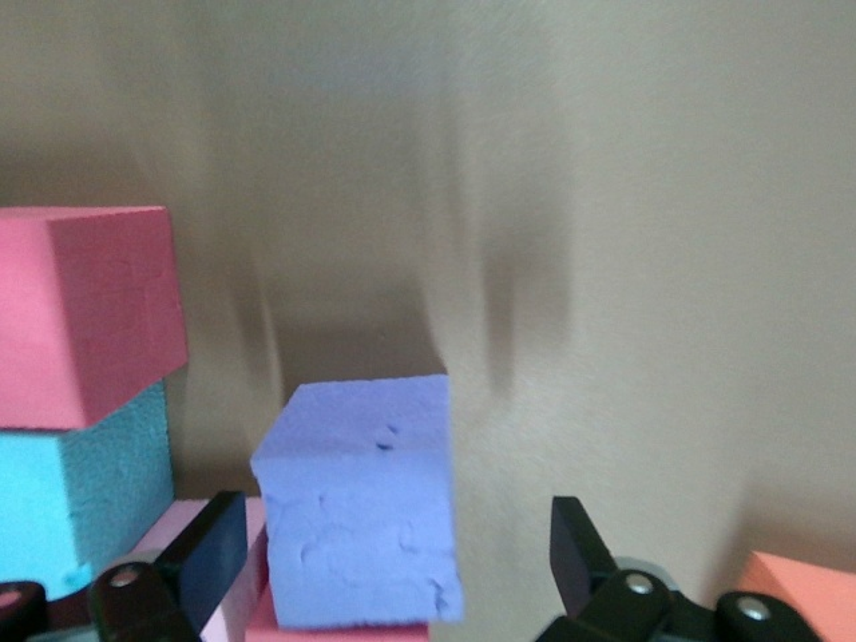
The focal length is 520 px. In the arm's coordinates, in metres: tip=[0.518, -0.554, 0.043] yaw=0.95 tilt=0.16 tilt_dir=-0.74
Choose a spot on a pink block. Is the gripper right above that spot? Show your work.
Pink block: at (90, 304)
Spot straight below the gripper: (399, 522)
Gap right in the picture ≈ -0.088 m
Gap up in the picture ≈ 0.073 m
Picture right, in the arm's axes = (cos(yaw), sin(yaw)) = (cos(0.95), sin(0.95)) = (0.582, 0.813)
Picture up, in the arm's axes = (-sin(yaw), cos(yaw)) = (-0.813, 0.582)
Move = gap right × picture right + gap up × picture up = -0.088 × (0.582, 0.813) + 0.073 × (-0.813, 0.582) = (-0.111, -0.029) m
Target = tip + move = (0.518, -0.554) + (-0.111, -0.029) = (0.407, -0.583) m
Distance to move = √((-0.111)² + (-0.029)²) = 0.115 m
Lined up (within 0.02 m)? 0.115 ≥ 0.02, so no
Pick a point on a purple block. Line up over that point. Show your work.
Purple block: at (352, 467)
Spot straight below the gripper: (399, 522)
Gap right in the picture ≈ -0.011 m
Gap up in the picture ≈ 0.029 m
Picture right, in the arm's axes = (cos(yaw), sin(yaw)) = (cos(0.95), sin(0.95)) = (0.582, 0.813)
Picture up, in the arm's axes = (-sin(yaw), cos(yaw)) = (-0.813, 0.582)
Move = gap right × picture right + gap up × picture up = -0.011 × (0.582, 0.813) + 0.029 × (-0.813, 0.582) = (-0.030, 0.008) m
Target = tip + move = (0.518, -0.554) + (-0.030, 0.008) = (0.488, -0.546) m
Distance to move = √((-0.030)² + 0.008²) = 0.031 m
Lined up already (within 0.02 m)? 0.031 ≥ 0.02, so no
